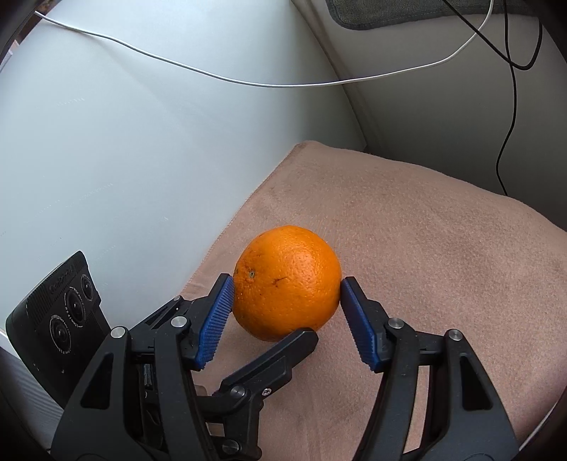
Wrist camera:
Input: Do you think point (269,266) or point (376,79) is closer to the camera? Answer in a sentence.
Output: The nearer one is point (269,266).
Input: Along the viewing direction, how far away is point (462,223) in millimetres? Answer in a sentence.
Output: I'd say 127 mm.
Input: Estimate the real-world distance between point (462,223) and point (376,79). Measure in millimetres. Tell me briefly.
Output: Straight line: 243 mm.
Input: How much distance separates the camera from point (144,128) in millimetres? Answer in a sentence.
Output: Point (144,128) sits about 164 mm away.
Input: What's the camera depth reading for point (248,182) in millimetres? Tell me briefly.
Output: About 266 mm from the camera.
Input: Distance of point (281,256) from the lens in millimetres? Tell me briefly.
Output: Approximately 106 mm.
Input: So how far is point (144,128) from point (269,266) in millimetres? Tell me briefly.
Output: Looks like 181 mm.
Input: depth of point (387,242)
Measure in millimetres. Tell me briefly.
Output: About 159 mm.
